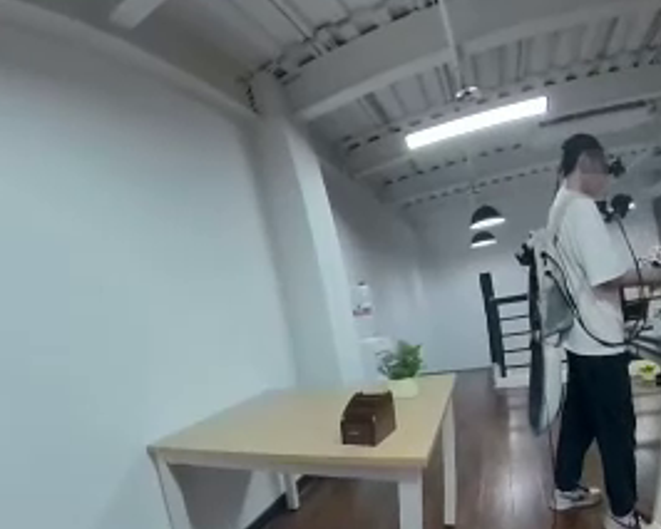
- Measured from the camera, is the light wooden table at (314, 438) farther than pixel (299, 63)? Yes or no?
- No.
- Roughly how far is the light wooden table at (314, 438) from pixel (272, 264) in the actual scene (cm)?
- Around 156.5 centimetres.
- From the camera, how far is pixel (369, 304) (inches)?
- Around 129.2 inches.
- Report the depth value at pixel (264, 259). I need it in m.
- Around 2.430 metres.
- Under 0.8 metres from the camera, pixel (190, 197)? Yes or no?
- No.
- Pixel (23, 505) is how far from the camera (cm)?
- Around 66.6 centimetres.
